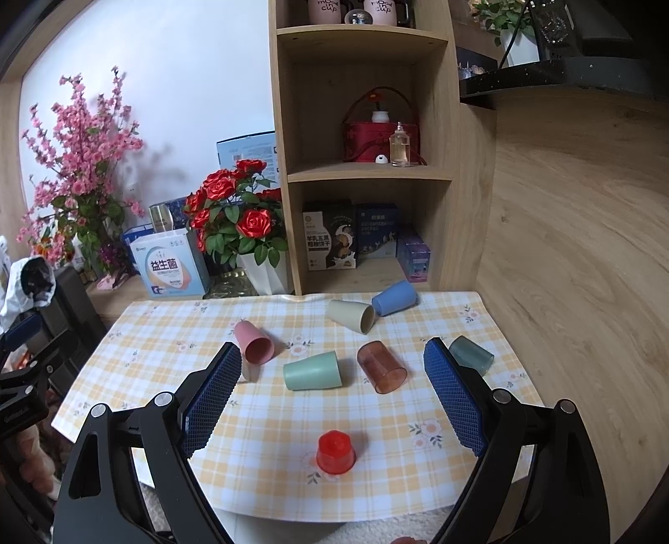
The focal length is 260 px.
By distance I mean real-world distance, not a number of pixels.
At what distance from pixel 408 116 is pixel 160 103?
0.999 m

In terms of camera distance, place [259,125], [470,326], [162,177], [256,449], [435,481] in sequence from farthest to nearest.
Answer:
1. [162,177]
2. [259,125]
3. [470,326]
4. [256,449]
5. [435,481]

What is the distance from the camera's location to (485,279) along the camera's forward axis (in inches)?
26.07

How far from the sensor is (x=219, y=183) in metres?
0.528

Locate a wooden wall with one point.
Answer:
(577, 251)

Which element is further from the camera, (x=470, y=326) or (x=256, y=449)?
(x=470, y=326)

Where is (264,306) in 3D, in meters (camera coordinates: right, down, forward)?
(-0.189, 0.082, 0.728)

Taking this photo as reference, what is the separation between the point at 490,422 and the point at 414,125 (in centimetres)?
86.1

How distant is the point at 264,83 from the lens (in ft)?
2.387

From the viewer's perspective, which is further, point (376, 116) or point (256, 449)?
point (376, 116)

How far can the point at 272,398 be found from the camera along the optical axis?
0.466 m

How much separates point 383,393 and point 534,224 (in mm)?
484

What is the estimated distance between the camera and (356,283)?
85.4 cm

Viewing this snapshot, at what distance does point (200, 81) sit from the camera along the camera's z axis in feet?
2.283

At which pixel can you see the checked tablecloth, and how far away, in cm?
[271, 460], 34.9 cm

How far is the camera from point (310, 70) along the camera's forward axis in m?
0.691

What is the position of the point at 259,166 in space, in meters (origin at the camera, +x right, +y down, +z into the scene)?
(-0.179, -0.285, 0.601)

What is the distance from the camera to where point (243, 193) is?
0.560 metres

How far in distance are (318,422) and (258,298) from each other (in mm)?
442

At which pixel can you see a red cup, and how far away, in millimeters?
(335, 452), 308 millimeters
